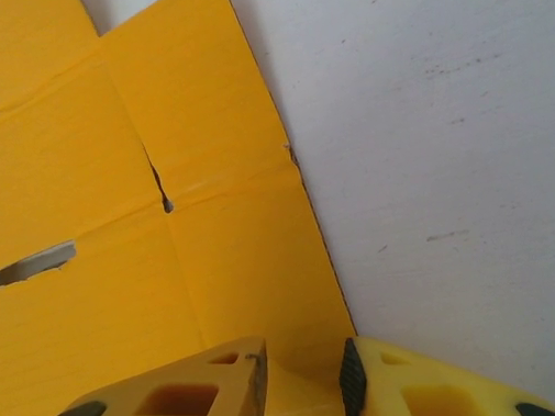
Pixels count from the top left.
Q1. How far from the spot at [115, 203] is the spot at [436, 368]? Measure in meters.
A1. ~0.090 m

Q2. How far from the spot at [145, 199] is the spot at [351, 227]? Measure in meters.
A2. ~0.056 m

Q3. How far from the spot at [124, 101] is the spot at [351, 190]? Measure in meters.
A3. ~0.065 m

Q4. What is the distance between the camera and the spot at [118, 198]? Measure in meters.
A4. Roughly 0.119 m from the viewpoint.

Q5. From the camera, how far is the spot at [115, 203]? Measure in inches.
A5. It's about 4.7 in away.

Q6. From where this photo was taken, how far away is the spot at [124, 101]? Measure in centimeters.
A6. I'd estimate 11.5 cm.

